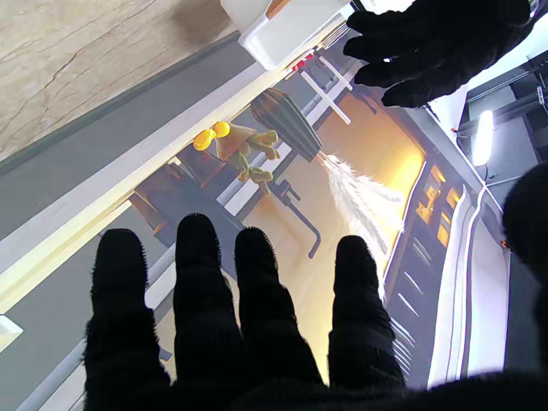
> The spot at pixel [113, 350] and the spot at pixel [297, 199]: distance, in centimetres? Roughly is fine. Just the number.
60
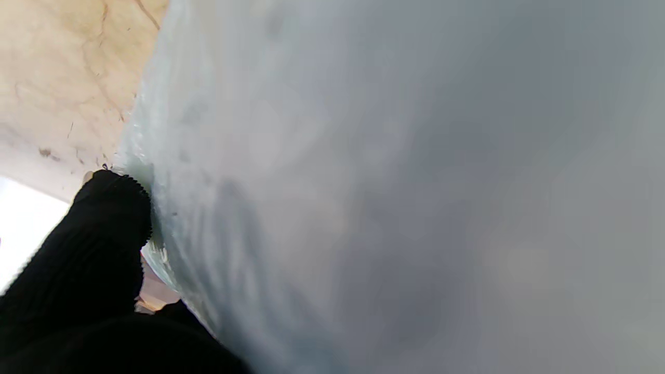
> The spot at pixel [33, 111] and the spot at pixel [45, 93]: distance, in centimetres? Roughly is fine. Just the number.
6
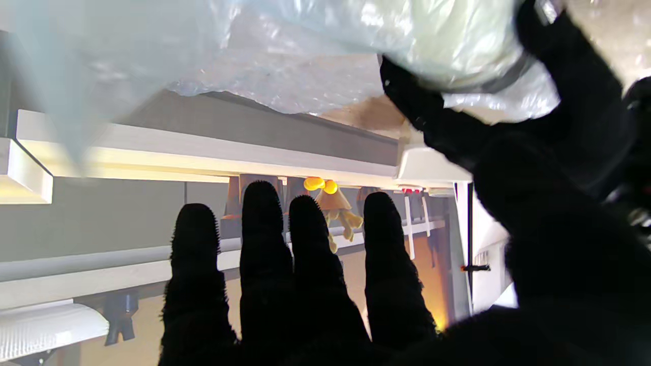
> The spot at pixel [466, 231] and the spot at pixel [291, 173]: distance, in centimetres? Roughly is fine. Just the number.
87
